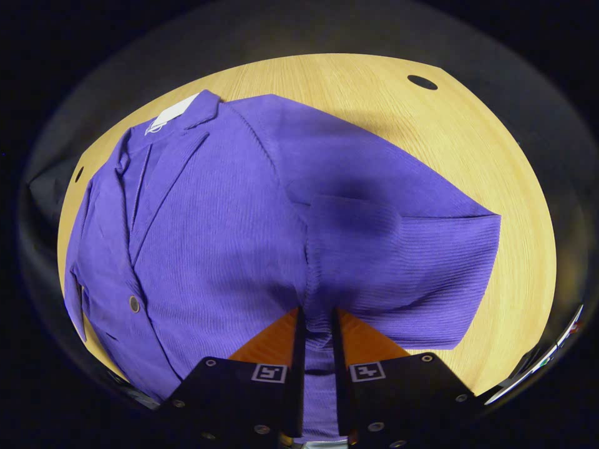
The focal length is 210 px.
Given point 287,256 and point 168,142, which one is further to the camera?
point 168,142

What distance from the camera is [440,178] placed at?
152 mm

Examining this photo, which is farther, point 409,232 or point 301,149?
point 301,149

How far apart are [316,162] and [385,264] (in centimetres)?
11.1

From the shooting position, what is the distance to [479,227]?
12.4 centimetres

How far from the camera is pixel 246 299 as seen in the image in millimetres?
142

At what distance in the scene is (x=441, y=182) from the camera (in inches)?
5.89

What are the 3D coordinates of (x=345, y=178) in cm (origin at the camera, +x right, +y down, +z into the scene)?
(3.9, -4.5, 16.2)

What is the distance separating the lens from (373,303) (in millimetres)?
129

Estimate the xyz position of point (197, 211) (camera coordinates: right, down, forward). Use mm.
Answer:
(-95, -15, 170)

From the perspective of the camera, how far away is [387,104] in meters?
0.193

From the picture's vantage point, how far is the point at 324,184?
162mm

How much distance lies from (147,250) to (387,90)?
374mm

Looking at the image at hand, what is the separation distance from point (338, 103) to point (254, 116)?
0.326 feet

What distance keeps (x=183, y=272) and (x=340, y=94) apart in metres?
0.288

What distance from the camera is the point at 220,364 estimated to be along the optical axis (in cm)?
6.2

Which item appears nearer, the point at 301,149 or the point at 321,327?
the point at 321,327

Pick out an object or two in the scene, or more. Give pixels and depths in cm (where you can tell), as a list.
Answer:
- worktop (510, 187)
- purple jacket (210, 231): 16.3 cm
